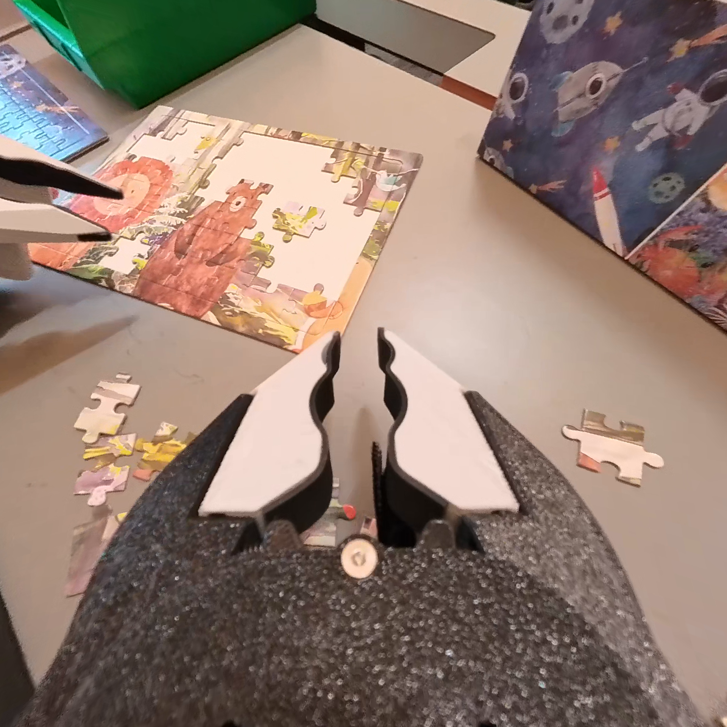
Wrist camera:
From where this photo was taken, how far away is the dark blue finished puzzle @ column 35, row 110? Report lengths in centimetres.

34.1 centimetres.

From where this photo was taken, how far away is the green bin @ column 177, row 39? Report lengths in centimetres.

31.7 centimetres.

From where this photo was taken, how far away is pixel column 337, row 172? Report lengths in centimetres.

27.5 centimetres.

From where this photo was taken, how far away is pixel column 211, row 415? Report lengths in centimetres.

19.5 centimetres.

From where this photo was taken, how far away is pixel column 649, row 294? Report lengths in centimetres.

20.7 centimetres.

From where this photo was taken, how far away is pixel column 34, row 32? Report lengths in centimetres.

42.5 centimetres.

